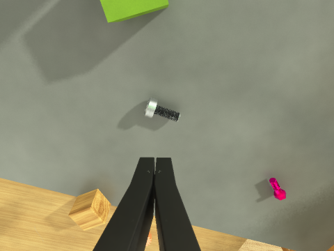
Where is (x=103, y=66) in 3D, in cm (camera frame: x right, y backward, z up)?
(-5.8, -18.6, 5.4)

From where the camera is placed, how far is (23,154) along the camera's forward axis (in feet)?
0.76

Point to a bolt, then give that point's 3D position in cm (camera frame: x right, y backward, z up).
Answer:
(160, 111), at (-0.6, -19.2, 1.4)

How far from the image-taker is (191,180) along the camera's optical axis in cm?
25.2

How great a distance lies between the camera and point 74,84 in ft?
0.63

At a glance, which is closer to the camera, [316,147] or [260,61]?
[260,61]

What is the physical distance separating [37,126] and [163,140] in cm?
13.5

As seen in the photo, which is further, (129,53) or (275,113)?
(275,113)

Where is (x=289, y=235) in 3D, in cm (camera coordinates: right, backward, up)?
(18.5, -30.5, -16.5)

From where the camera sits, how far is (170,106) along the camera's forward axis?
0.673 ft

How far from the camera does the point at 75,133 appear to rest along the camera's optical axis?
0.717ft

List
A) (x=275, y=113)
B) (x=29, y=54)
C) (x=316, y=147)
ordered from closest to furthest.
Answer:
(x=29, y=54) < (x=275, y=113) < (x=316, y=147)

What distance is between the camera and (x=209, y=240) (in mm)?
311

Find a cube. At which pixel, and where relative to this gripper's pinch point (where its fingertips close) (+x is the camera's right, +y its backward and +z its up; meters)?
(90, 210), offset (-0.080, -0.114, -0.069)

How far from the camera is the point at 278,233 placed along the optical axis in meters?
0.30

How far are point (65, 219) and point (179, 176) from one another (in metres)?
0.18

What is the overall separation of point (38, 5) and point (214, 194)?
26.9 centimetres

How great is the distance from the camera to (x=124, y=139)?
0.22 metres

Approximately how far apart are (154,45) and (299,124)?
6.74 inches
